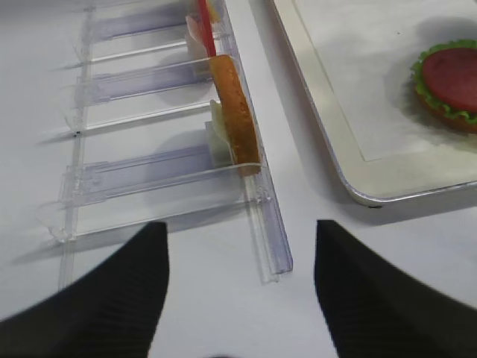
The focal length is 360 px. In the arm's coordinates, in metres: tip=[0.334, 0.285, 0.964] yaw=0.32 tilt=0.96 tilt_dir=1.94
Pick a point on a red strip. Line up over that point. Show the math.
Red strip: at (207, 36)
Going straight down, the gripper lands at: (256, 334)
Offset right in the picture ≈ -0.039 m
Offset up in the picture ≈ 0.270 m
Picture right, in the arm's axes = (cos(yaw), sin(yaw)) = (cos(0.32), sin(0.32)) = (0.949, 0.315)
Picture up, in the arm's axes = (-sin(yaw), cos(yaw)) = (-0.315, 0.949)
Move = offset right × picture right + offset up × picture up = -0.039 × (0.949, 0.315) + 0.270 × (-0.315, 0.949) = (-0.122, 0.244) m
Target = tip + move = (0.334, 0.285) + (-0.122, 0.244) = (0.212, 0.529) m
Length of the move = √((-0.122)² + 0.244²) = 0.273 m
Lined up already (within 0.02 m)? 0.273 ≥ 0.02, so no
